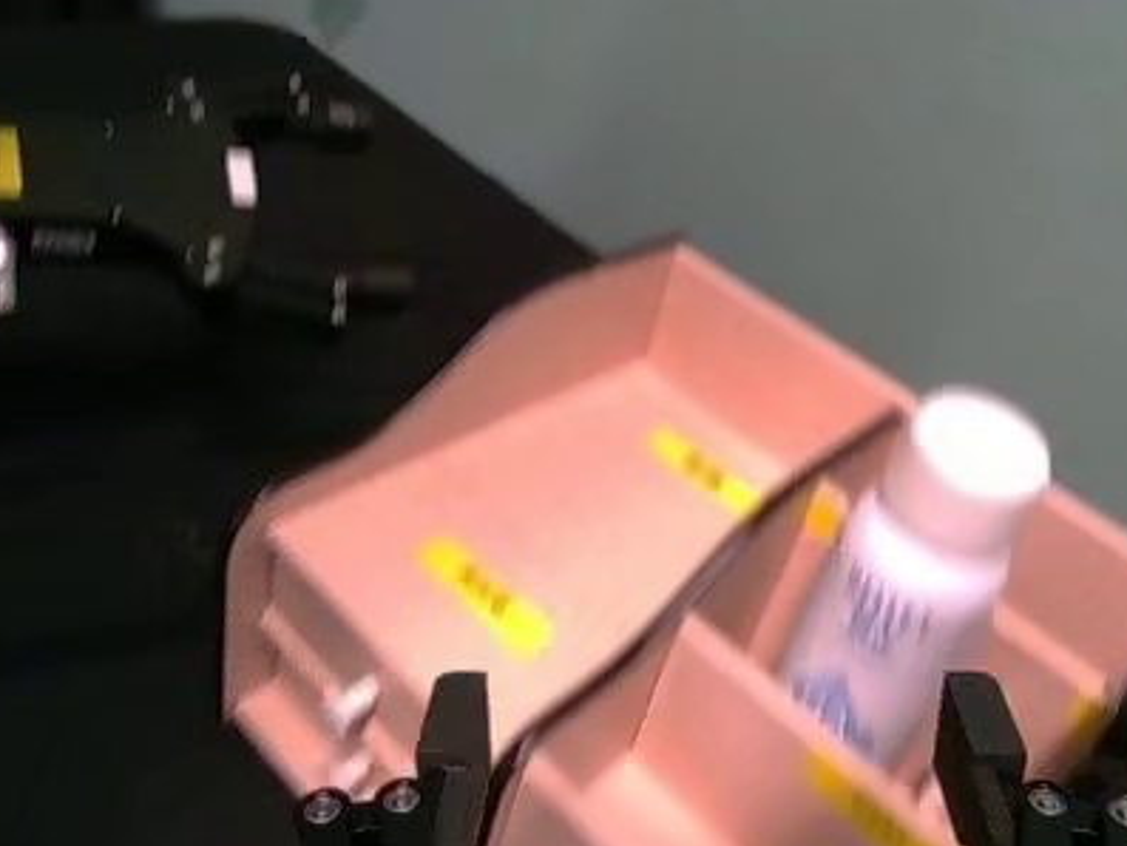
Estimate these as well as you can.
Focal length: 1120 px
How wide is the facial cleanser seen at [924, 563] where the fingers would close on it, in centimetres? 4.1 centimetres.
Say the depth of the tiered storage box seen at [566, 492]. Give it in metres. 0.376 metres.
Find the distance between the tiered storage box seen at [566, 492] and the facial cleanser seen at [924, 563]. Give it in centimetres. 14.4 centimetres.
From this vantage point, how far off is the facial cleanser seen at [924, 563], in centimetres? 26.8 centimetres.
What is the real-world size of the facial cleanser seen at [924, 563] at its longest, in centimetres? 9.9 centimetres.
